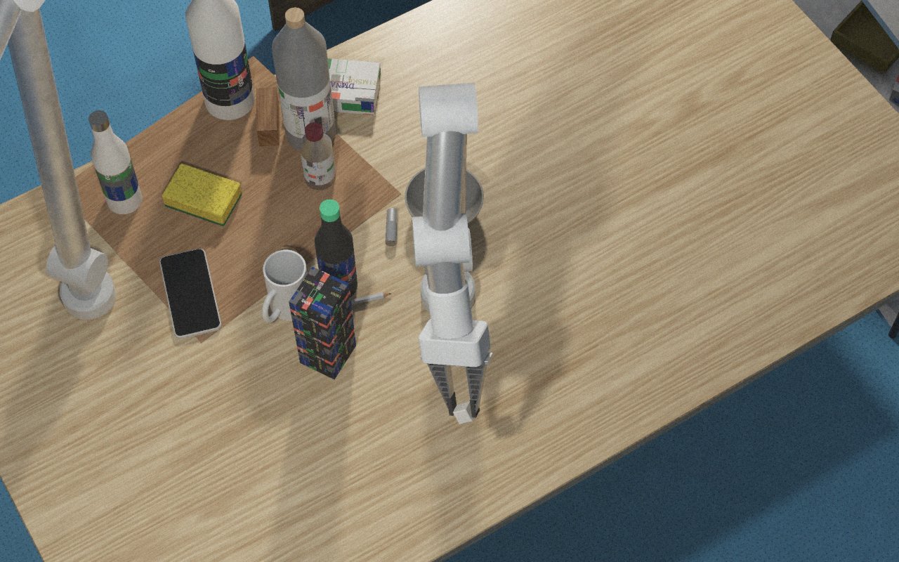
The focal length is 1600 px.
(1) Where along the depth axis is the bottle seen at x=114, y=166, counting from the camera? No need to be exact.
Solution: 2.6 meters
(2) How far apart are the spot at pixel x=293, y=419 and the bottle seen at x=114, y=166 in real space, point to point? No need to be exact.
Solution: 0.5 meters
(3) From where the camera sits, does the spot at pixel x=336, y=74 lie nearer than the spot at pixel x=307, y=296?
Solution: no
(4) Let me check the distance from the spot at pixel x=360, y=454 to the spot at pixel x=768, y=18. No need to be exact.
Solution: 1.1 meters
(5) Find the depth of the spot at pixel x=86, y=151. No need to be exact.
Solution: 3.7 meters
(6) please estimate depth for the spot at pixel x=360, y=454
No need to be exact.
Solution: 2.5 meters
